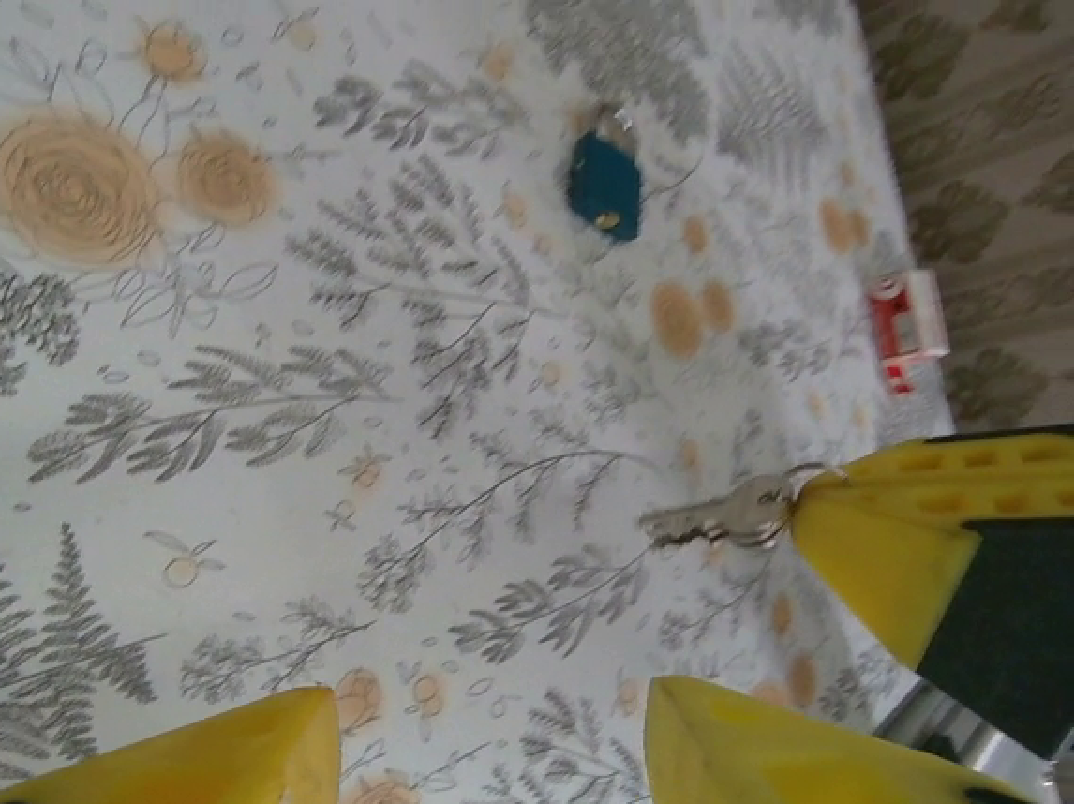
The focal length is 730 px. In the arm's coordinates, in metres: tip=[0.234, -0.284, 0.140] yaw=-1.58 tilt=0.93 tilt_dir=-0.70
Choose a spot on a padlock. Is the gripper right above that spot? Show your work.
Padlock: pixel (606, 177)
Spot straight below the gripper: (176, 666)
Gap right in the picture ≈ 0.160 m
Gap up in the picture ≈ 0.197 m
Picture right, in the arm's axes = (cos(yaw), sin(yaw)) = (cos(-1.58), sin(-1.58)) = (-0.009, -1.000)
Picture up, in the arm's axes = (-sin(yaw), cos(yaw)) = (1.000, -0.009)
Move = gap right × picture right + gap up × picture up = 0.160 × (-0.009, -1.000) + 0.197 × (1.000, -0.009) = (0.196, -0.162) m
New position = tip + move = (0.234, -0.284) + (0.196, -0.162) = (0.430, -0.446) m
Length of the move = √(0.196² + (-0.162)²) = 0.254 m
Lined up (within 0.02 m)? 0.254 ≥ 0.02, so no
